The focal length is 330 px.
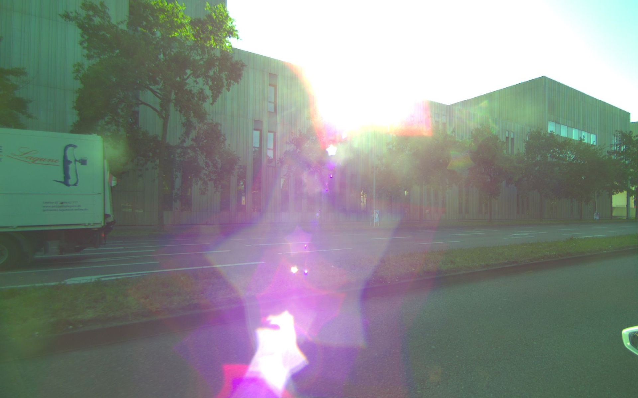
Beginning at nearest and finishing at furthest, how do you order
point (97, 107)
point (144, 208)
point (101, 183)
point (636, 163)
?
1. point (101, 183)
2. point (97, 107)
3. point (144, 208)
4. point (636, 163)

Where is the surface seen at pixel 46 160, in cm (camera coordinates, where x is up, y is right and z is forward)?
(88, -606, 720)

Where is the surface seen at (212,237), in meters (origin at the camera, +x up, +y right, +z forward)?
(-1.62, -5.04, 15.18)

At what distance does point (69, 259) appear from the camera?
8331mm

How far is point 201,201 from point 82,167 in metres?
18.0

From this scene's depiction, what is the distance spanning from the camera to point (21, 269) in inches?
268

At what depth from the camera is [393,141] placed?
29.5 meters

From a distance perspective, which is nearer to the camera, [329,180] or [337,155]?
[337,155]

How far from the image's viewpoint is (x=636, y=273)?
23.9 ft

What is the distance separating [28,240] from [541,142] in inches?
1706

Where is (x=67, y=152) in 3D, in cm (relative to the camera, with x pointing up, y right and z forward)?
(107, -575, 740)

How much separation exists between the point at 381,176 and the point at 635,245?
17.3 meters

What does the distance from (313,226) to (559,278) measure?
15.5 meters

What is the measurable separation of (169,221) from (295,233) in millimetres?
11664

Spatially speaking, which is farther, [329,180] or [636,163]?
[636,163]

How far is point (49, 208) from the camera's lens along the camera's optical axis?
723 cm

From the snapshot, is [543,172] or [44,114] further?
[543,172]

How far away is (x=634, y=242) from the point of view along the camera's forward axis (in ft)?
37.5

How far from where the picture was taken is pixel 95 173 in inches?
302

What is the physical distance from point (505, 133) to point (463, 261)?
156 feet

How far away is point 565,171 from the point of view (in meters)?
43.4

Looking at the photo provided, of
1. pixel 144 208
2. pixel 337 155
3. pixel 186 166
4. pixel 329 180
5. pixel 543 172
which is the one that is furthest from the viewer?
pixel 543 172

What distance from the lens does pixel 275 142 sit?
93.1 feet
